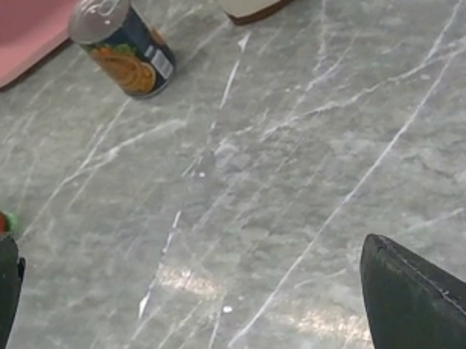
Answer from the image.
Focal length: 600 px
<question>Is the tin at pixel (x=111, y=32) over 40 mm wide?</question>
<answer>yes</answer>
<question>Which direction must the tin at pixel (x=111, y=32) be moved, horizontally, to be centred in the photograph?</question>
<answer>right</answer>
